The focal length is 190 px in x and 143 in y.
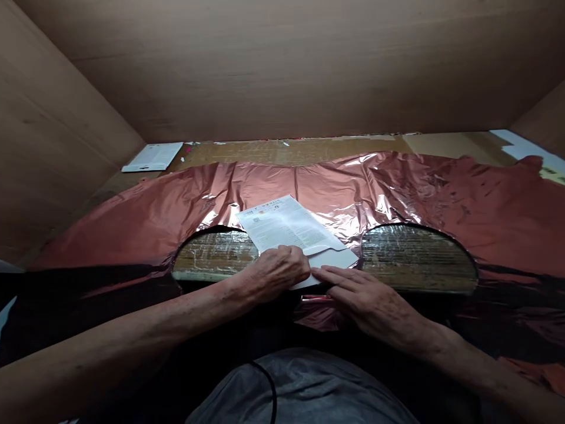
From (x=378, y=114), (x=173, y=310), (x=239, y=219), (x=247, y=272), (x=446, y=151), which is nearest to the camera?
(x=173, y=310)

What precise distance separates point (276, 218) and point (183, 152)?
0.484 metres

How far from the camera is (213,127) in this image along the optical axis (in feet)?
1.976

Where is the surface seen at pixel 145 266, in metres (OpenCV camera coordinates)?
(-0.251, 0.133, 0.337)

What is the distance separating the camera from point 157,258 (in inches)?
13.62

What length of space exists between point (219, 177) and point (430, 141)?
0.612 meters

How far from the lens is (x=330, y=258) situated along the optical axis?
1.035ft

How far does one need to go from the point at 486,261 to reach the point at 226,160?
0.632m

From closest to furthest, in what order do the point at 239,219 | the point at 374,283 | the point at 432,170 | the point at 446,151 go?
the point at 374,283
the point at 239,219
the point at 432,170
the point at 446,151

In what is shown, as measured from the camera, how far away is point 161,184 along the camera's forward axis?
50.3 centimetres

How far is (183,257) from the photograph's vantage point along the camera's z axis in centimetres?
35.3

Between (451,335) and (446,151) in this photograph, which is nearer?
(451,335)

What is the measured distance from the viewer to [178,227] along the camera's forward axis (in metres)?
0.393

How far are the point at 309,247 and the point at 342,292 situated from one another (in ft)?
0.349

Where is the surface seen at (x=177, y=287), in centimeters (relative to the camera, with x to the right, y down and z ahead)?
(-18.0, 17.2, 31.6)

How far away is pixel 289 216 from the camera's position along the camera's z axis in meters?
0.385

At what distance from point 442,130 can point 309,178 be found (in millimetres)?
487

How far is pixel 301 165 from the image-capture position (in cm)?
51.0

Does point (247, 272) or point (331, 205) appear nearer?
point (247, 272)

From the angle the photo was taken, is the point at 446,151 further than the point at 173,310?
Yes

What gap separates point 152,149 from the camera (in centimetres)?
64.5

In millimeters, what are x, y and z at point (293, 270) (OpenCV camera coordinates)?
(15, 97, 232)

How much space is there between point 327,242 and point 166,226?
34.0 centimetres
